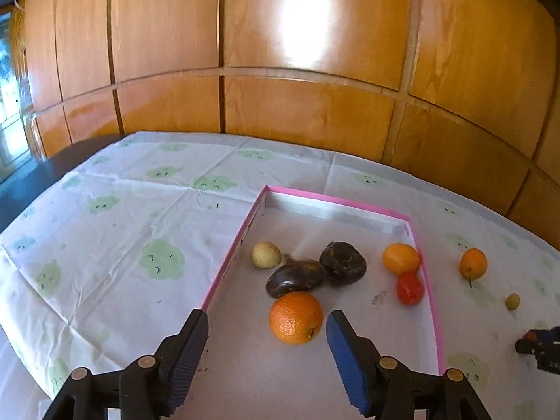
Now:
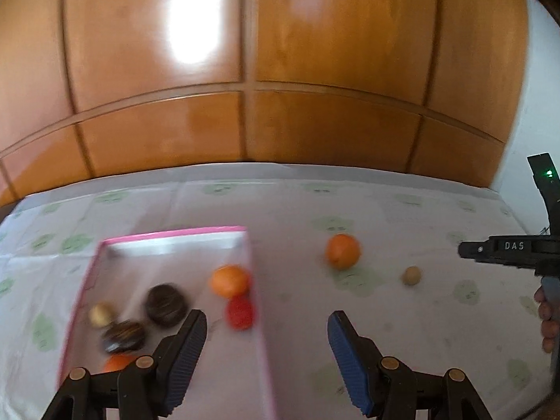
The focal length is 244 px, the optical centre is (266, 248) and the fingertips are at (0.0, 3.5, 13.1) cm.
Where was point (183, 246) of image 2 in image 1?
[347, 218]
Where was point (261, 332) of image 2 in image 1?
[430, 308]
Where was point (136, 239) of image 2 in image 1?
[305, 195]
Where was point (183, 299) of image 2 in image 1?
[365, 261]
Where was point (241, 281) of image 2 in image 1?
[414, 261]
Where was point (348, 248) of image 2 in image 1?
[481, 262]
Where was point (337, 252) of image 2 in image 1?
[472, 263]
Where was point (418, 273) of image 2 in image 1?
[518, 301]
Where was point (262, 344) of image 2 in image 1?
[430, 319]
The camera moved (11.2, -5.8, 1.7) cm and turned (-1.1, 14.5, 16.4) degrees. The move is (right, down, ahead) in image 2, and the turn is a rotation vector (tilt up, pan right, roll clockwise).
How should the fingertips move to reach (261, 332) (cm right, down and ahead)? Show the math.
Match in image 1: (430, 308)
Lens distortion: too large to triangulate
Depth ≈ 19.5 cm
Right of the camera ≈ -0.4 cm
Down from the camera ≈ 7.0 cm
From the fingertips = (right, down, depth) - fingertips = (-0.4, 7.0, 19.5) - (0.0, 3.5, 13.1) = (-0.4, 3.5, 6.4) cm
Between the fingers? no
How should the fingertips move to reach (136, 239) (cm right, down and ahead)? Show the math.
Match in image 1: (305, 195)
Lens distortion: too large to triangulate
Depth ≈ 26.7 cm
Right of the camera ≈ -15.9 cm
Down from the camera ≈ -1.2 cm
From the fingertips = (right, down, depth) - fingertips = (-15.9, -1.2, 26.7) - (0.0, 3.5, 13.1) = (-15.9, -4.7, 13.6) cm
Between the fingers? no
